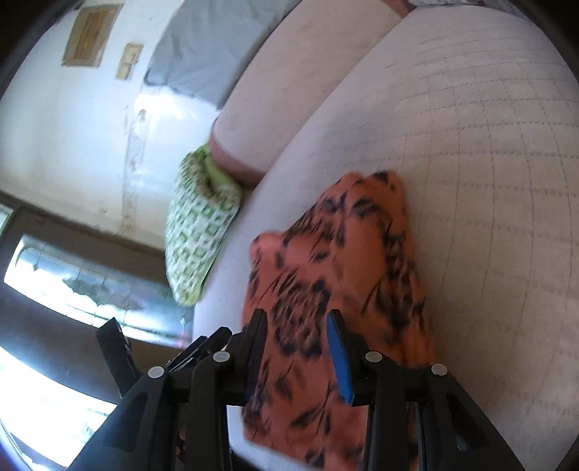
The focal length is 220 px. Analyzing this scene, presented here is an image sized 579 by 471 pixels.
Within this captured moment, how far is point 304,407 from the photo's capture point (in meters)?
0.135

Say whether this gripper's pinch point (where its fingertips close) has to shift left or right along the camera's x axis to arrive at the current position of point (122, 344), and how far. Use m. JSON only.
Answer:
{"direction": "left", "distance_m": 0.160}

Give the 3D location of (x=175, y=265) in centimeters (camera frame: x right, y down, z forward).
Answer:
(-42.6, 3.6, 72.7)

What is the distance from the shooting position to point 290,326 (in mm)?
177

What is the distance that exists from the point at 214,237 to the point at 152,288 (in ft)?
2.685

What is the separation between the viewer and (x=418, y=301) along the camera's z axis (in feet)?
0.398

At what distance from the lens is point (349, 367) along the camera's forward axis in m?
0.075

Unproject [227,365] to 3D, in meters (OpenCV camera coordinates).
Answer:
(-0.024, 0.040, 0.073)

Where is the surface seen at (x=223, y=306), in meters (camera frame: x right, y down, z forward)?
(-0.183, 0.134, 0.555)

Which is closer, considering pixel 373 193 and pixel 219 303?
pixel 373 193

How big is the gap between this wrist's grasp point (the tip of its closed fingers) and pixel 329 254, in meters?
0.058

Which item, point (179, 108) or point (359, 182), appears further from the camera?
point (179, 108)

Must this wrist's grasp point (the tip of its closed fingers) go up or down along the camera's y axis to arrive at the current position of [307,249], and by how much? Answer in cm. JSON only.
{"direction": "up", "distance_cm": 4.2}

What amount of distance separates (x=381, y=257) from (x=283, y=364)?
4.52 inches

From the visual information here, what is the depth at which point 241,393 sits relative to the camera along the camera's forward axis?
2.55 inches

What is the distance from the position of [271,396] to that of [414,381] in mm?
144

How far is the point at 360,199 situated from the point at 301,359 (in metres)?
0.127

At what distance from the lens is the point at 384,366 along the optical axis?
69 mm

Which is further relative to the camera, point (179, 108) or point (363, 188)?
point (179, 108)

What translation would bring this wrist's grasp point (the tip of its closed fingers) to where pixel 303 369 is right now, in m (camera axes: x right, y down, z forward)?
(0.007, 0.047, 0.020)

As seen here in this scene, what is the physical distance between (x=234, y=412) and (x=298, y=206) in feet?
1.288

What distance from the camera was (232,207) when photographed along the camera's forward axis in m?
0.618

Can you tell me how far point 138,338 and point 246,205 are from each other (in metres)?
0.981

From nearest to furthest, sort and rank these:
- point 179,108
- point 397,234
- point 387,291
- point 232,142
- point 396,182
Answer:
point 387,291, point 397,234, point 396,182, point 232,142, point 179,108

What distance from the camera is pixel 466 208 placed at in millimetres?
136

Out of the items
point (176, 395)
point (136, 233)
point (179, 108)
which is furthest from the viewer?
point (136, 233)

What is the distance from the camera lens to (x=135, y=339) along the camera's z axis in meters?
0.929
